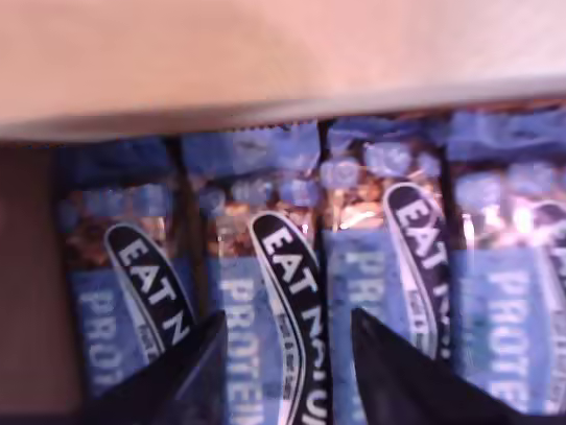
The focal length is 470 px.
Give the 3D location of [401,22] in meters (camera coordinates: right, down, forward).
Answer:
(0.018, -0.029, 0.072)

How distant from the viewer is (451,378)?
0.297 ft

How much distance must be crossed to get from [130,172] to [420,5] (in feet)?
0.371

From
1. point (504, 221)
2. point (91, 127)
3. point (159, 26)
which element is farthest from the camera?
point (504, 221)

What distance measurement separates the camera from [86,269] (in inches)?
6.13

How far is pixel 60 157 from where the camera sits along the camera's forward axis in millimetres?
158

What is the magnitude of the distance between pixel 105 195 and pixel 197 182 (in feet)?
0.099

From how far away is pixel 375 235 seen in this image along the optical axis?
150 mm

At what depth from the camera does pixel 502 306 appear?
14.7 centimetres

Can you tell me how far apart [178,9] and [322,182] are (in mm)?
85

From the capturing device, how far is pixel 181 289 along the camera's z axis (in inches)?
6.12

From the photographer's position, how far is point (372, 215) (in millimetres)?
150

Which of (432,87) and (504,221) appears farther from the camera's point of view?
(504,221)

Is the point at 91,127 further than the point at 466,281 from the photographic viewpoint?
No

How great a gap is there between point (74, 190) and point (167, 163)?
1.26 inches

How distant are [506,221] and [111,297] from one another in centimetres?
12.8

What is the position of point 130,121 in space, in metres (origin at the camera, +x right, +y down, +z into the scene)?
(-0.031, -0.018, 0.095)

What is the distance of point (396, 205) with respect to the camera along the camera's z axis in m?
0.150

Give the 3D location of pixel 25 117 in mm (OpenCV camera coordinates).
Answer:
(-45, -16, 82)

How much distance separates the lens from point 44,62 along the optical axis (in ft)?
0.251

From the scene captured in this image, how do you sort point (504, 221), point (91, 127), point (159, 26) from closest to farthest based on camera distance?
point (159, 26) < point (91, 127) < point (504, 221)

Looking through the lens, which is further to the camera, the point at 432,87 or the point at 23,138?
the point at 23,138

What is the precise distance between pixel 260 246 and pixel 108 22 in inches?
3.59
